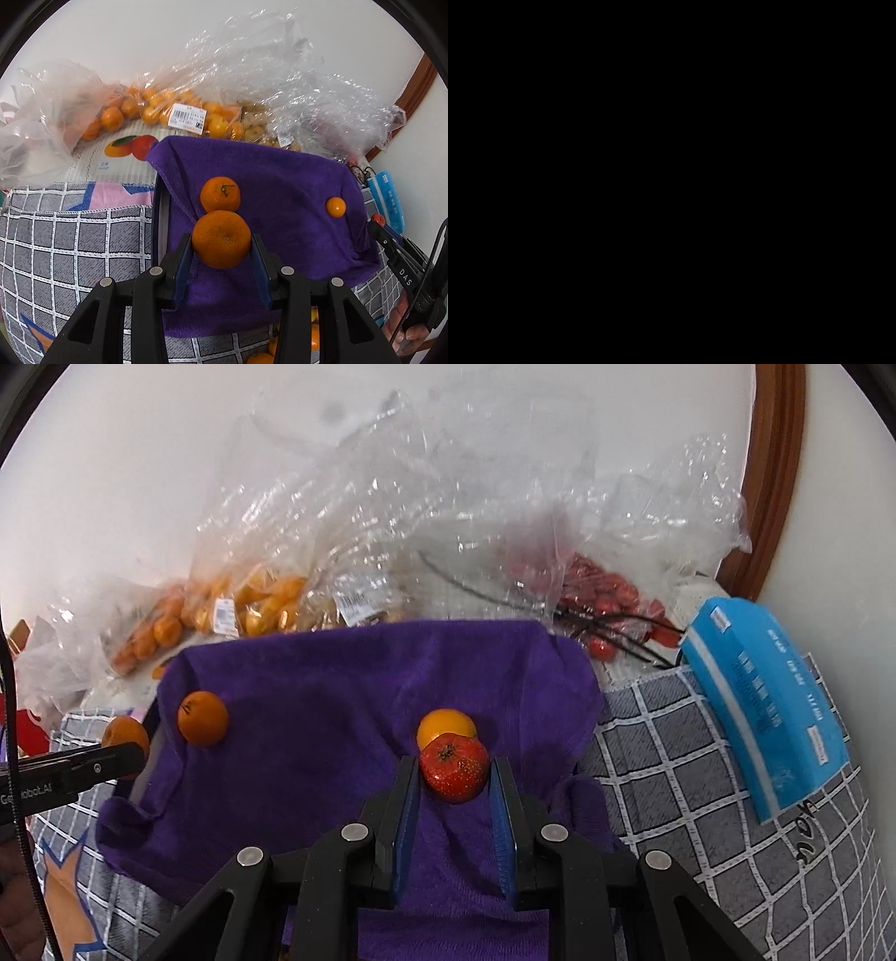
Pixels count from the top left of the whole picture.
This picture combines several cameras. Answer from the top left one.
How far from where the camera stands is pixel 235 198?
17.0 centimetres

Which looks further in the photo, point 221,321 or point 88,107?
point 88,107

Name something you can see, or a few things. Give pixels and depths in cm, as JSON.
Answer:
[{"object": "purple towel", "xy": [280, 179], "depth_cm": 23.8}, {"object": "large orange", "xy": [221, 238], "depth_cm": 10.2}]

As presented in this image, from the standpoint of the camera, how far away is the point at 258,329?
13.9cm

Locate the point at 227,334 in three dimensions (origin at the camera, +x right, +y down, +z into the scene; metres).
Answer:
(0.007, 0.143, 0.132)

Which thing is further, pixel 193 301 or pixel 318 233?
pixel 318 233

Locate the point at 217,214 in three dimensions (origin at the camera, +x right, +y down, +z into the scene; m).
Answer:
(-0.002, 0.013, 0.114)

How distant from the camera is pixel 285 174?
243mm

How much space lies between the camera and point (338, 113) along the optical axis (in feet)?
0.678

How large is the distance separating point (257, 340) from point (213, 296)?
0.250 ft

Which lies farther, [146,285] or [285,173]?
[285,173]

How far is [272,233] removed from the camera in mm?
197

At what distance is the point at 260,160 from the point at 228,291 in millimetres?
170

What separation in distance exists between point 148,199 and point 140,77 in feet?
0.737

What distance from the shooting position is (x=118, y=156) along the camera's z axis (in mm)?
199

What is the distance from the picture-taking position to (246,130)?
256 millimetres

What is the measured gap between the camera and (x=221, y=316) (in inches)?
5.10

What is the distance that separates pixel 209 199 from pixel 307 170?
17.5cm
